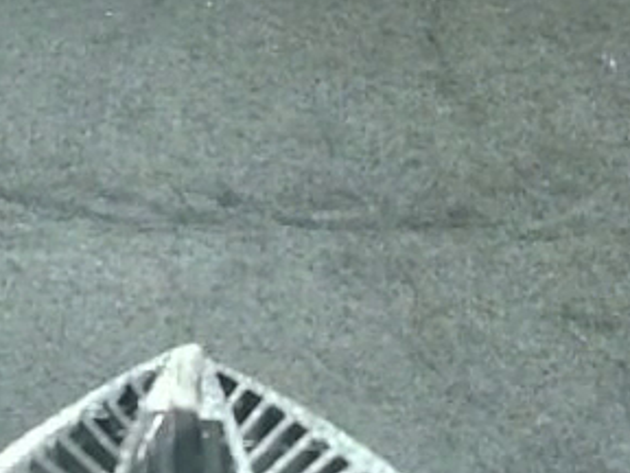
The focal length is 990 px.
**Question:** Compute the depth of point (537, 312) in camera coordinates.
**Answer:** Estimated at 26.5 cm.

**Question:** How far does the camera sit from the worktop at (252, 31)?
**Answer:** The depth is 29.8 cm.

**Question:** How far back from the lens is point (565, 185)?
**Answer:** It's about 28.3 cm away.

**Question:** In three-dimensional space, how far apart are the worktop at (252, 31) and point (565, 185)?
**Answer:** Around 10.3 cm, point to point.

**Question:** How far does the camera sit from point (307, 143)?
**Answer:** 28.2 cm from the camera.

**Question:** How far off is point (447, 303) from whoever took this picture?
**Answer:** It's 26.4 cm away.

